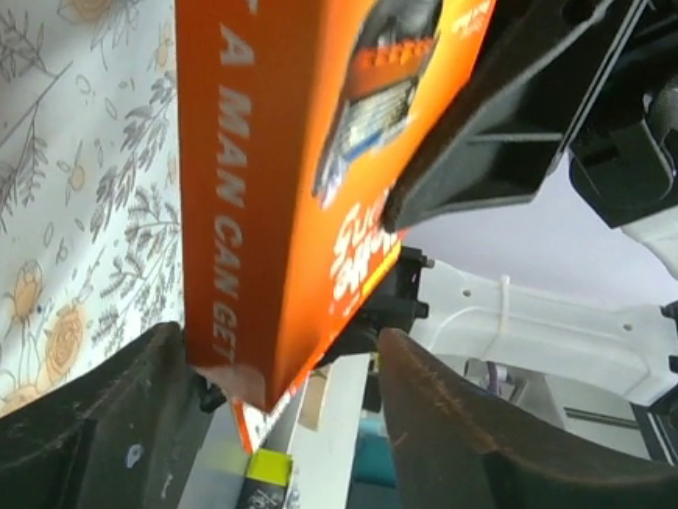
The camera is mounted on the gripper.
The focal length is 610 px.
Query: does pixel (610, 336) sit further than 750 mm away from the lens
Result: no
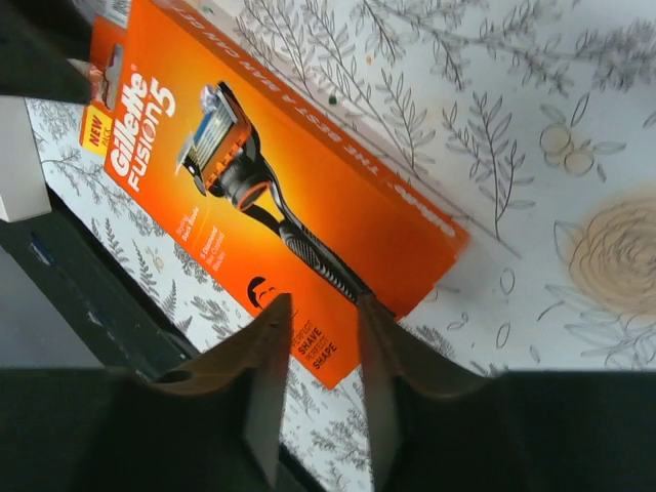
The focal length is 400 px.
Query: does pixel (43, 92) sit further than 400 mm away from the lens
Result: no
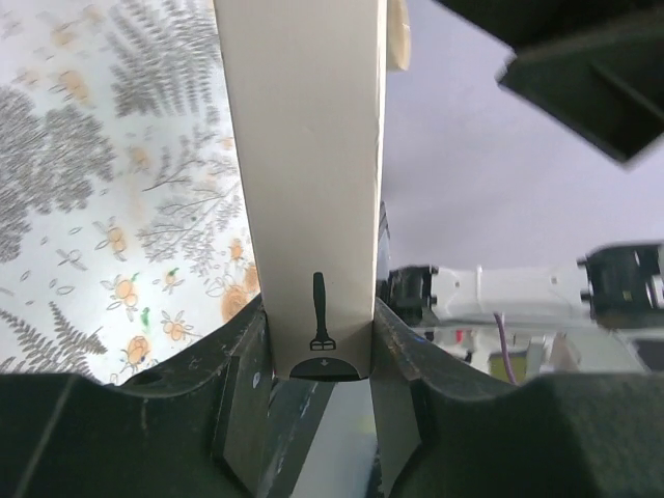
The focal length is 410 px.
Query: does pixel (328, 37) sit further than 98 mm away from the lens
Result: no
